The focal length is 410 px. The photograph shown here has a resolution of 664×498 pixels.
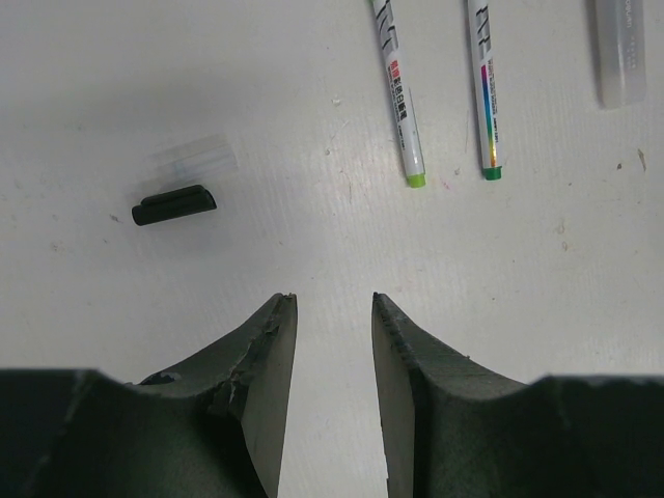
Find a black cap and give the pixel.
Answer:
(174, 203)

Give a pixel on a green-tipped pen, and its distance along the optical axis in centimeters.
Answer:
(485, 93), 22.4 centimeters

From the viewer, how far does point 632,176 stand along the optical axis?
10.20 inches

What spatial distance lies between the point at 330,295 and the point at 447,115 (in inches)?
4.90

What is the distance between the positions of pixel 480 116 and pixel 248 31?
0.440 feet

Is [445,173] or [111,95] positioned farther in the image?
[445,173]

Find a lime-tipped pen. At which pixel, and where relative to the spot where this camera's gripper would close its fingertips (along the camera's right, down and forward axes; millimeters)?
(396, 93), offset (35, -104, 70)

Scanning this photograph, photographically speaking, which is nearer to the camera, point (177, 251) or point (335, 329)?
point (177, 251)

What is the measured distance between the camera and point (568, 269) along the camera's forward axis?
26.7cm

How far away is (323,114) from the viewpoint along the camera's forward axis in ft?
0.73

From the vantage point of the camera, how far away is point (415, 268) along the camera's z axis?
25.0cm

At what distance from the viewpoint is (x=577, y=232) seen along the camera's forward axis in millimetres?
262

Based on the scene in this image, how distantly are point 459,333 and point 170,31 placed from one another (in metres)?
0.24

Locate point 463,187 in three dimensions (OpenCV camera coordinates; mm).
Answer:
(78, -39, 243)

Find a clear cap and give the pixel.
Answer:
(193, 156)

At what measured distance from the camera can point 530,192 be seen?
0.822 ft

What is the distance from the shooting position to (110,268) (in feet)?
0.73

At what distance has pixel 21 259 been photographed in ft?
0.70

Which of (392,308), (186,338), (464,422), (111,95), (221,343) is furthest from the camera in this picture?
(186,338)

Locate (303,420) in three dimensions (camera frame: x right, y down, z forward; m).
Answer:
(-0.019, 0.108, 0.261)

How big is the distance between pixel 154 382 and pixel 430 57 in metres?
0.22
